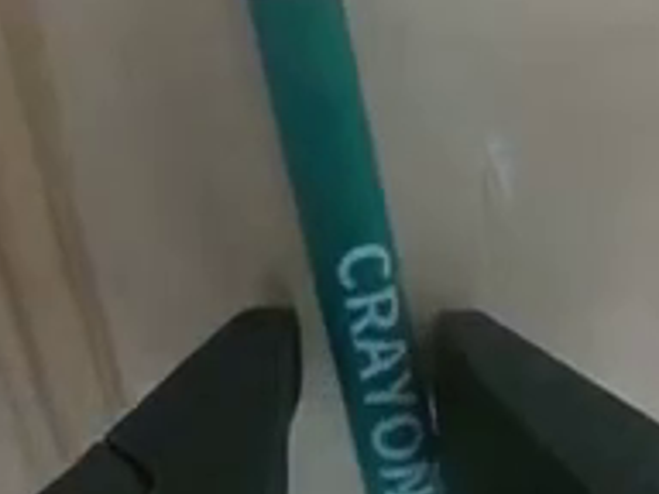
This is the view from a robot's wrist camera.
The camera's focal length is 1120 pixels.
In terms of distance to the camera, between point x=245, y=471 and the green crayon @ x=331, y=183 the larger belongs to the green crayon @ x=331, y=183.
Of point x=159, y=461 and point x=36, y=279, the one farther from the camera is point x=36, y=279.
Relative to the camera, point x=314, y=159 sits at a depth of 98 millimetres.
